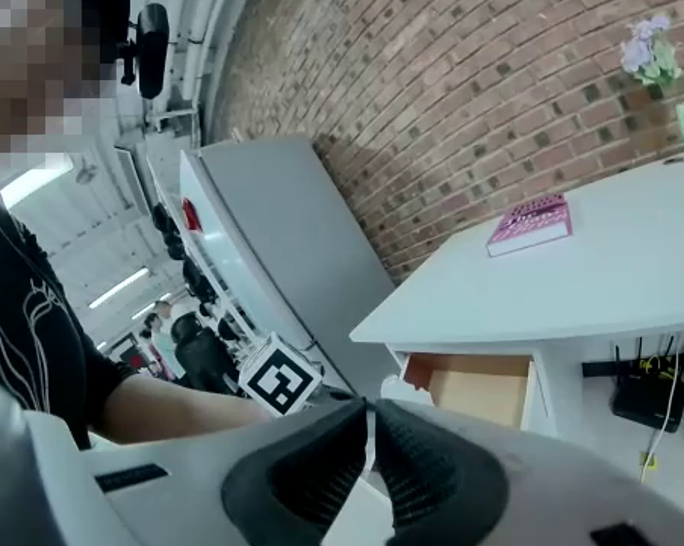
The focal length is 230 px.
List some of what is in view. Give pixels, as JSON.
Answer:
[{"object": "router", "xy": [659, 390]}]

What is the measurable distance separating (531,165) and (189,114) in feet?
8.038

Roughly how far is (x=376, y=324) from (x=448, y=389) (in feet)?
0.856

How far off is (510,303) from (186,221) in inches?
48.77

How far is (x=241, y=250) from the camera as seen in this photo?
2.615ft

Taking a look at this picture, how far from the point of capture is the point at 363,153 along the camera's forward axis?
0.988 meters

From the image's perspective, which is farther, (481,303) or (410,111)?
(410,111)

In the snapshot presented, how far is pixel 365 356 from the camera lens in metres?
0.979

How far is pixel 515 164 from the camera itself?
1.929ft

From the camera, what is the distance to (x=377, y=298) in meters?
1.097

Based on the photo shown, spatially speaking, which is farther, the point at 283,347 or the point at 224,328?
the point at 224,328

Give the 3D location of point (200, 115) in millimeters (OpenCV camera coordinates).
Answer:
(-1367, -1490, 1792)

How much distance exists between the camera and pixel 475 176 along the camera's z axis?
701mm

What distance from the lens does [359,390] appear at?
0.920 m

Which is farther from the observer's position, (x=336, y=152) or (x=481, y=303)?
(x=336, y=152)

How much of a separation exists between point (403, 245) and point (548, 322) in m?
0.928

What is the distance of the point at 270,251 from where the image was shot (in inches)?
33.79

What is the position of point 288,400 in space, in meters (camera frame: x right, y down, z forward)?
(-0.058, 0.130, 0.215)
